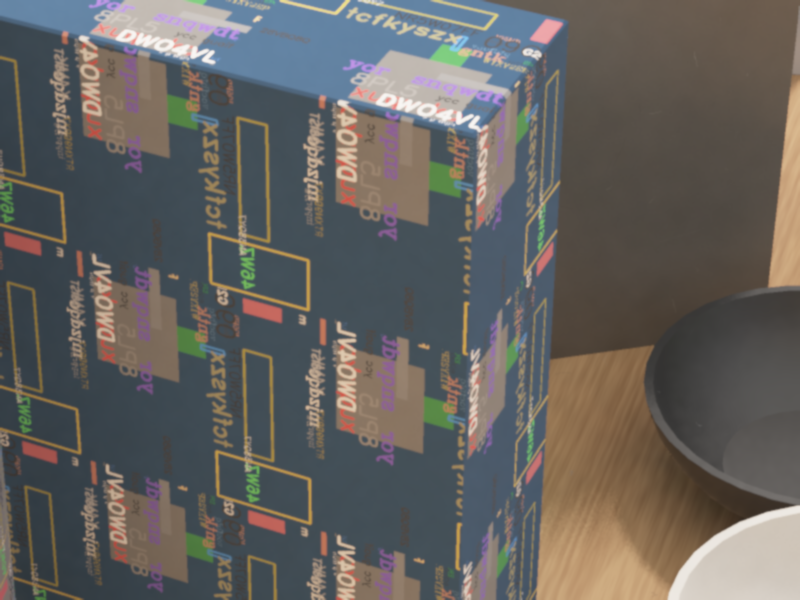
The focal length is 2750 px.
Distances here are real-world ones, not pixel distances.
**Question:** The point at (625, 203) from the point at (685, 346), distance?
**Answer:** 5.2cm.

**Question:** Does the camera see the point at (76, 366) at a greater distance than the point at (591, 241)? Return a boolean.
**Answer:** False

**Question:** Estimate, in the real 3D scene, the distance from the point at (591, 241) to the point at (679, 575).
**Answer:** 16.1cm.

**Question:** Estimate the real-world distance between the point at (76, 366) and the point at (188, 239).
**Answer:** 6.5cm.

**Question:** Find the depth of the point at (685, 346).
**Answer:** 91.1cm.

**Question:** Tell me the depth offset from the point at (188, 239) to the point at (625, 203).
**Answer:** 20.6cm.

**Question:** How far from the camera would you say the point at (679, 575) is?
**Answer:** 80.2cm.

